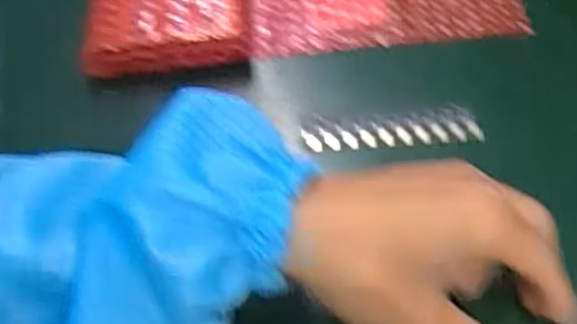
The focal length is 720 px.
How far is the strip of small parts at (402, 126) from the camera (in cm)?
40.6
